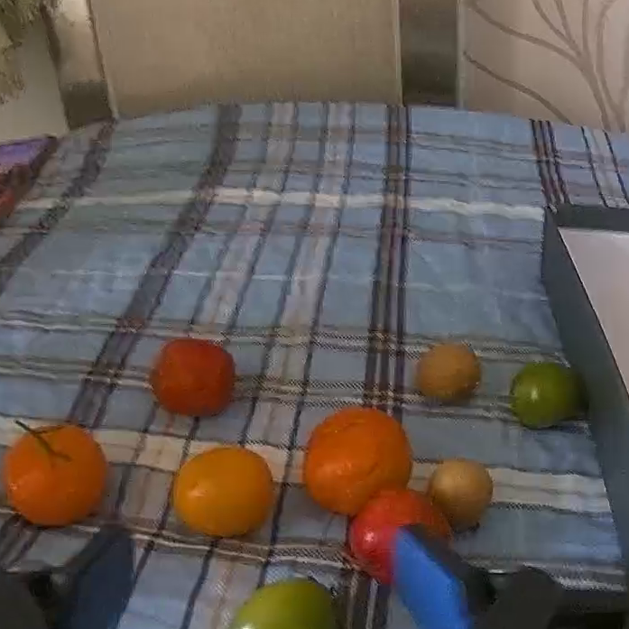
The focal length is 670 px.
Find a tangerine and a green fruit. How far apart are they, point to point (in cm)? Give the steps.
Tangerine: pixel (359, 451), depth ≈ 21.7 cm
Green fruit: pixel (284, 627), depth ≈ 17.0 cm
Offset in the image plane ≈ 4.9 cm
Depth offset = 21.7 − 17.0 = 4.7 cm
Distance = √(offset in the image plane² + depth offset²) = √(4.9² + 4.7²) = 6.8 cm
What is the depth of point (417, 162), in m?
0.433
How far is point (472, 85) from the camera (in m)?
0.578
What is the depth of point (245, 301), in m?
0.337
